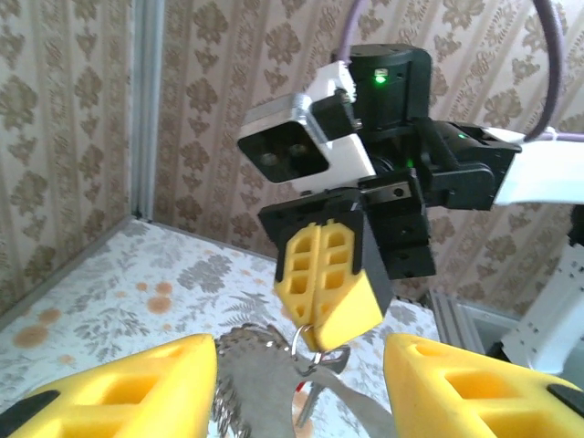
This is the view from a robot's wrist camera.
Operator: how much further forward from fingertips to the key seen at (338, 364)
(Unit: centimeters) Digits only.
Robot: 6.2
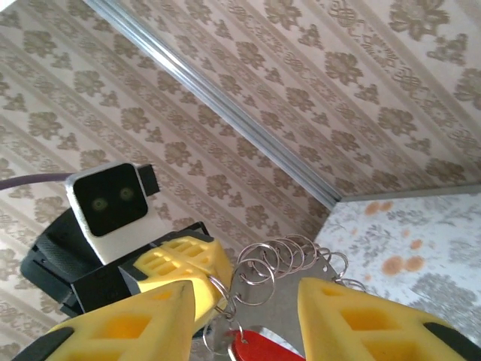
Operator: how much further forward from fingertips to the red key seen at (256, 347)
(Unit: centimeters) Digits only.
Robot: 1.8
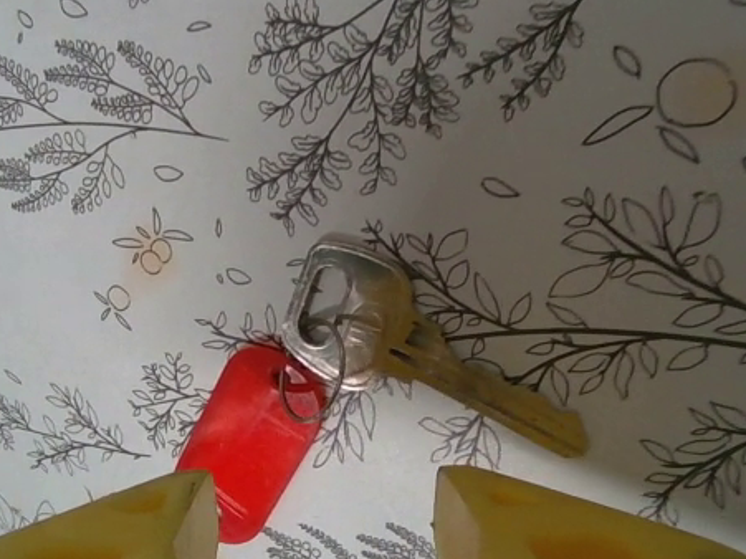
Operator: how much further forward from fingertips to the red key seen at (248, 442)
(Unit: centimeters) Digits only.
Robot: 2.6
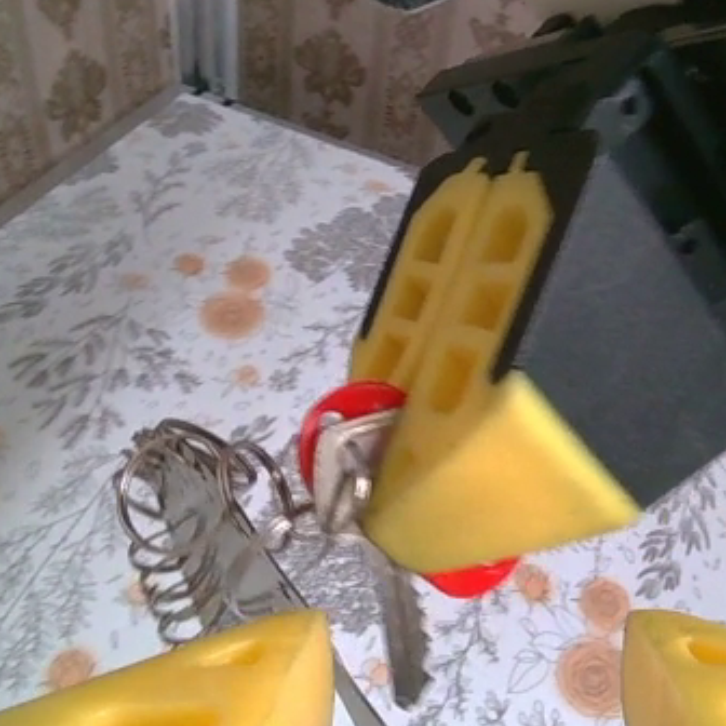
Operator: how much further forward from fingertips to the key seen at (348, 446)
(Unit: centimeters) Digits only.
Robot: 4.1
